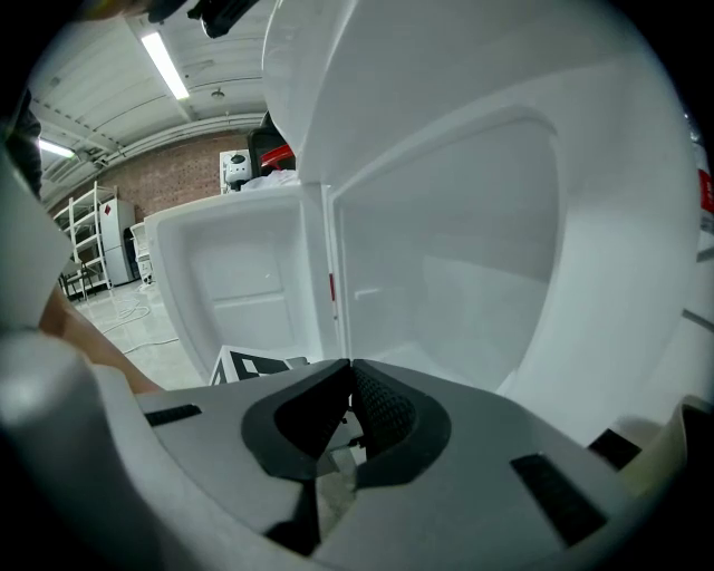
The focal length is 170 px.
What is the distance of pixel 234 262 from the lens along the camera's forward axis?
0.242 meters

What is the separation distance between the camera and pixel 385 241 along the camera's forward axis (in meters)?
0.258

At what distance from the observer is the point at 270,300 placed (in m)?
0.280

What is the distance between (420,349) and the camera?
1.064 feet

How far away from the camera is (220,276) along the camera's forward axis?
0.788ft

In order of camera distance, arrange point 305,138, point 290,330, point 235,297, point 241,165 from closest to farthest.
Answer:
point 305,138, point 235,297, point 290,330, point 241,165

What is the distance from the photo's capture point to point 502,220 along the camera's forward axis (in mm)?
152

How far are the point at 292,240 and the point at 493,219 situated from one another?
278 millimetres

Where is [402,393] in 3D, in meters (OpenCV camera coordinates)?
(0.020, 0.050, 0.066)

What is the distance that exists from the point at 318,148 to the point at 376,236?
156mm

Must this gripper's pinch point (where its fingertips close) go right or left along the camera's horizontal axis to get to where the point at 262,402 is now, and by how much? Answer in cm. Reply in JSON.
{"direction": "left", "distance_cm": 3.2}

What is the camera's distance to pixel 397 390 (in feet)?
0.223

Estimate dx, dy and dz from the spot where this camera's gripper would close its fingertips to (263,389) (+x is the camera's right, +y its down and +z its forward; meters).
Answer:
(-0.034, -0.005, -0.045)

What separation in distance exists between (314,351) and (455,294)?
28.7 centimetres

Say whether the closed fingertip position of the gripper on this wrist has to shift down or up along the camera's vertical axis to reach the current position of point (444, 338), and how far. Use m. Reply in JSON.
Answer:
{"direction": "down", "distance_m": 0.052}

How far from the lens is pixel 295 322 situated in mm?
306

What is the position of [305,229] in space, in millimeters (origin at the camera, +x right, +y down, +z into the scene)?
(-74, -76, 234)

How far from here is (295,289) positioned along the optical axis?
285mm

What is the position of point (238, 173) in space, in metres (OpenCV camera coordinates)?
(-0.971, -0.891, 1.081)

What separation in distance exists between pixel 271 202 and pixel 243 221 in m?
0.053

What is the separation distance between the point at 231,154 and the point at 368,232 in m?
3.549

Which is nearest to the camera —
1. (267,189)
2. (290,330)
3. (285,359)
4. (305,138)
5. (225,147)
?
(305,138)

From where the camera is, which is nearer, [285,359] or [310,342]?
[285,359]

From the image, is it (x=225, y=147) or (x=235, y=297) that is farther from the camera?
(x=225, y=147)

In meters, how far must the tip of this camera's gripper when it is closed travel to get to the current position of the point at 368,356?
0.232

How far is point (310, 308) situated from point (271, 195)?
0.619ft
